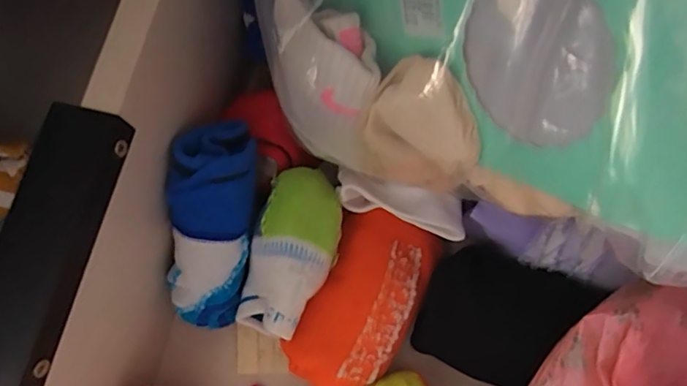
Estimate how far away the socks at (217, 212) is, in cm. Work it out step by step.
Edge pixels: (210, 123), (210, 328)
True size ≈ 12.2 cm
Apparent size = 328 - 123 = 205 px
Focal length ≈ 520 px
Distance = focal length · true size / apparent size = 520 · 12.2 / 205 = 30.9 cm
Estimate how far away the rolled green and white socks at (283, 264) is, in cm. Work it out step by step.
Edge pixels: (321, 171), (266, 335)
True size ≈ 10.6 cm
Apparent size = √((321 - 266)² + (335 - 171)²) = 173 px
Distance = focal length · true size / apparent size = 520 · 10.6 / 173 = 31.9 cm
